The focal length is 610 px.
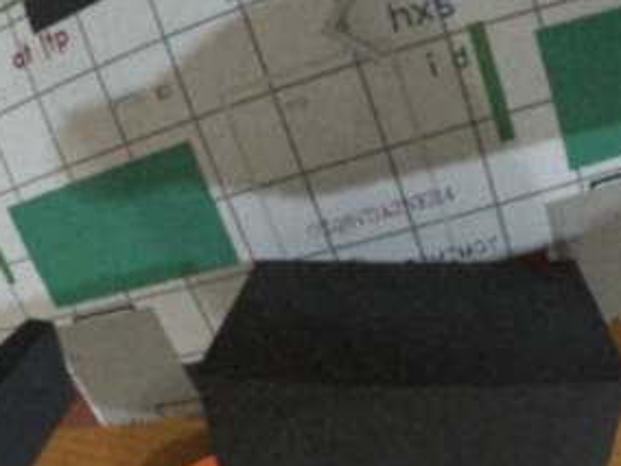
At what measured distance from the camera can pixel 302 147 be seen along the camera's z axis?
0.598ft

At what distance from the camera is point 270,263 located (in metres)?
0.197

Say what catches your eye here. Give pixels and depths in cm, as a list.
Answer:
- block (414, 388): 13.5 cm

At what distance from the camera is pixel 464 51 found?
6.37 inches

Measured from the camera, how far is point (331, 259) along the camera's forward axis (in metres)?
0.196

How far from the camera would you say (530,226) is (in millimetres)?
180
